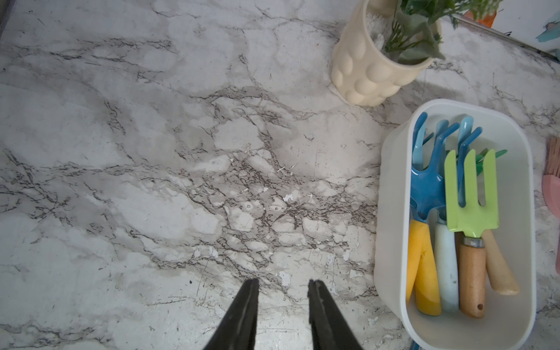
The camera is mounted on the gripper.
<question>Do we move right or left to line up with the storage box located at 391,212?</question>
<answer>Right.</answer>
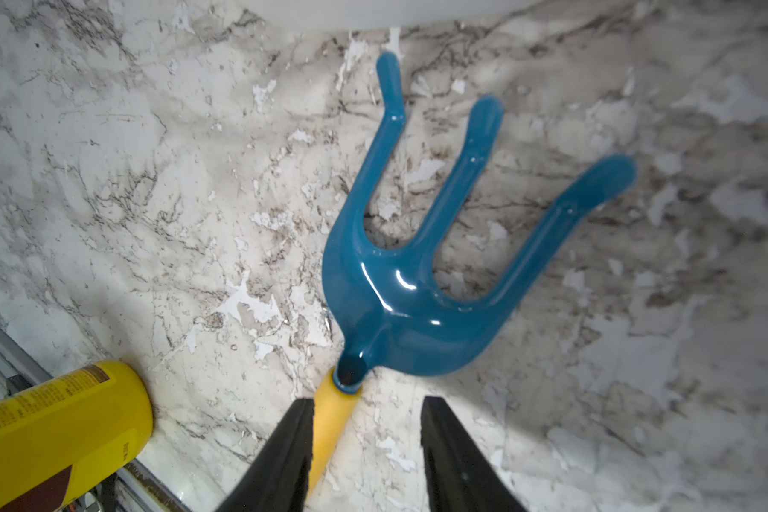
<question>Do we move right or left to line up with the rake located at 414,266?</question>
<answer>Right.</answer>
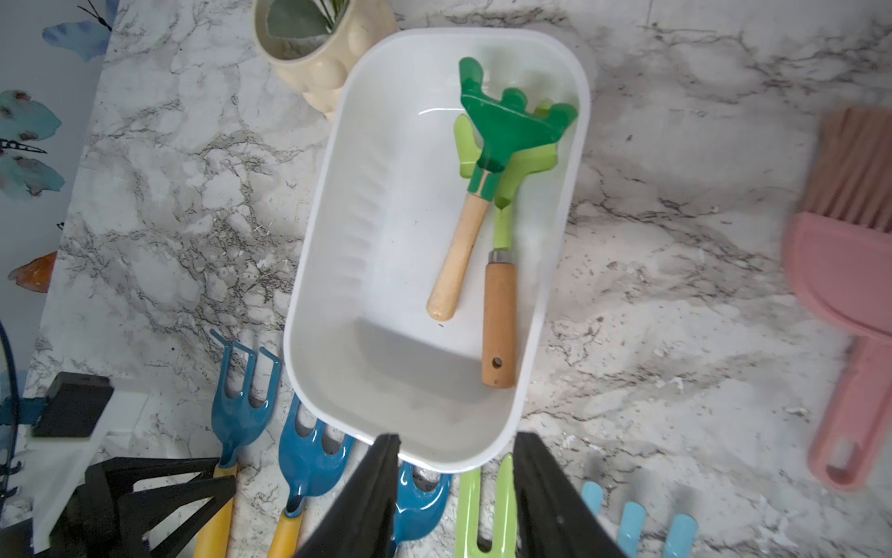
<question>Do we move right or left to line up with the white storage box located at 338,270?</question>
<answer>Left.</answer>
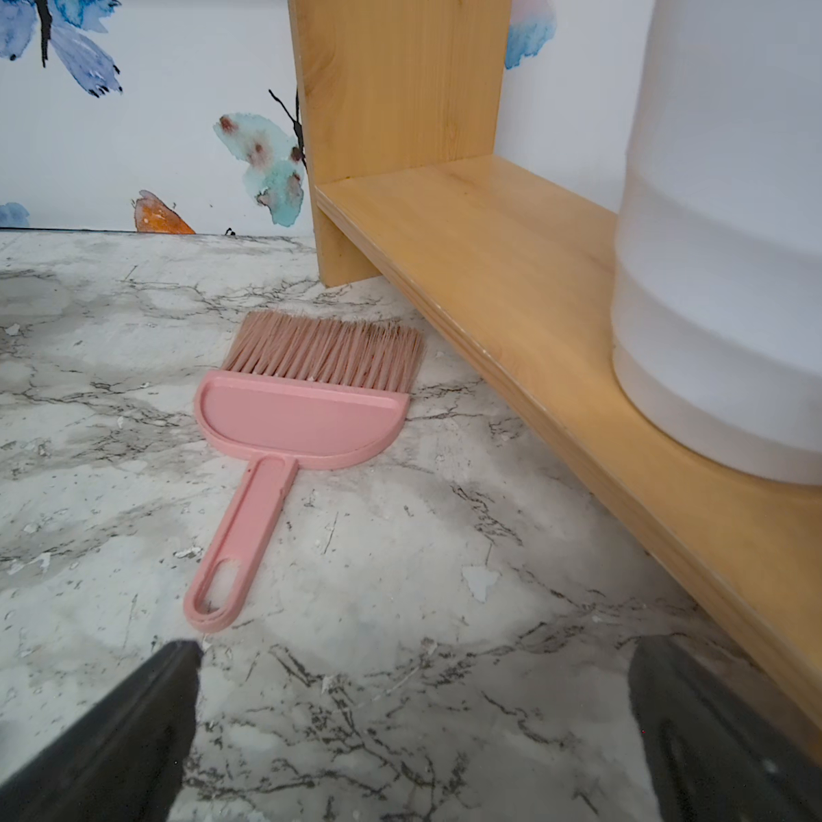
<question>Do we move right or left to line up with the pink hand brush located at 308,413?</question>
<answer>Left.</answer>
